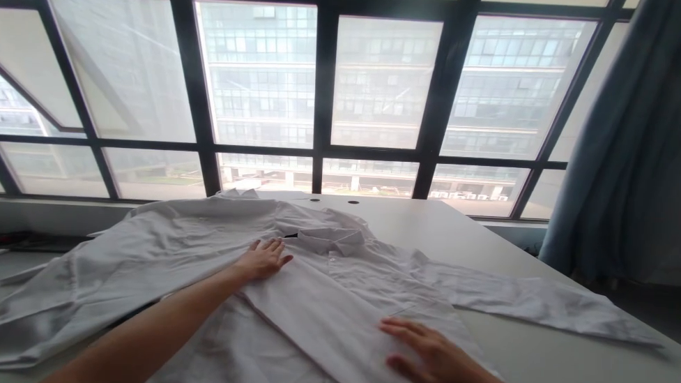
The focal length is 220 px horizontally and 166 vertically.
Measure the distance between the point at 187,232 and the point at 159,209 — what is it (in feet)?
0.622

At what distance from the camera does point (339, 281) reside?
1.540ft

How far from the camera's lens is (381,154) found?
5.335 feet

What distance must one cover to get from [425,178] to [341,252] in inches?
53.51

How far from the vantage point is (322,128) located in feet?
5.035

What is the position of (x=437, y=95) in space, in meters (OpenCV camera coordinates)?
(0.634, -0.831, 1.498)

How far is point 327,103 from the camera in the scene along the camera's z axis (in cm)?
149.3

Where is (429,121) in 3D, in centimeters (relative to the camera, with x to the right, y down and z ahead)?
(59.9, -62.9, 154.1)

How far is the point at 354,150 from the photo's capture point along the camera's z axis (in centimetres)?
157.5

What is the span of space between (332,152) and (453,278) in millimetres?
1260

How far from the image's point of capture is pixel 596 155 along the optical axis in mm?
1463

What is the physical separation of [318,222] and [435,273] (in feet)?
1.215

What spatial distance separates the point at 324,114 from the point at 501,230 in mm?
1865

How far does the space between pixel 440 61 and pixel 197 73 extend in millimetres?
1544

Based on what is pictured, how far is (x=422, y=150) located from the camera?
163.0 centimetres

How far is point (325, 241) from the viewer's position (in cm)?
61.5

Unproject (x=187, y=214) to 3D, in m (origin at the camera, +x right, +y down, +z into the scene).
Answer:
(-0.496, 0.100, 0.720)

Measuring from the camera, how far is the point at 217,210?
2.433 ft
